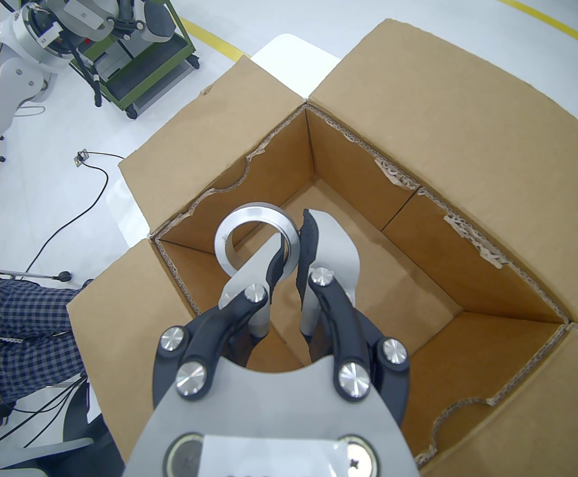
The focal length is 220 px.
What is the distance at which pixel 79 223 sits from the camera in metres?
1.32

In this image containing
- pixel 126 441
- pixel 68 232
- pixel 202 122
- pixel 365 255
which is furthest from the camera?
pixel 68 232

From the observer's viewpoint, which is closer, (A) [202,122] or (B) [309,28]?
(A) [202,122]

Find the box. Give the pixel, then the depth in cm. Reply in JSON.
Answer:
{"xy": [343, 149], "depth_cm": 23.9}

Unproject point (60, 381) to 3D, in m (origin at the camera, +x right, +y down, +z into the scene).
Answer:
(-0.699, 0.478, 0.608)

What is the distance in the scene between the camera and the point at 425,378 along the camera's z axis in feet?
0.71

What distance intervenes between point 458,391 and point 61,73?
3386mm

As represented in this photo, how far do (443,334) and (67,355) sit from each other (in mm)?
957

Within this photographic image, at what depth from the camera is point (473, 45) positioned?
1087 millimetres

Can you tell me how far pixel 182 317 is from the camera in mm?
199

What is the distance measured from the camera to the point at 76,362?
2.020ft

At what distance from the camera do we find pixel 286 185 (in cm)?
33.2

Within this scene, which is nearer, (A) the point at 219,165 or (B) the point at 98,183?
(A) the point at 219,165

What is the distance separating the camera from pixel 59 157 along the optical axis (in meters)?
1.53

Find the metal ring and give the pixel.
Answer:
(253, 211)

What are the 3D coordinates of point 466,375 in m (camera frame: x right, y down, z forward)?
(0.165, 0.130, 0.176)

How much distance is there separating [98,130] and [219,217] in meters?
1.93

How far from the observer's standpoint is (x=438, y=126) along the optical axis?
6.95 inches

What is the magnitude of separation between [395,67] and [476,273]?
0.21 metres
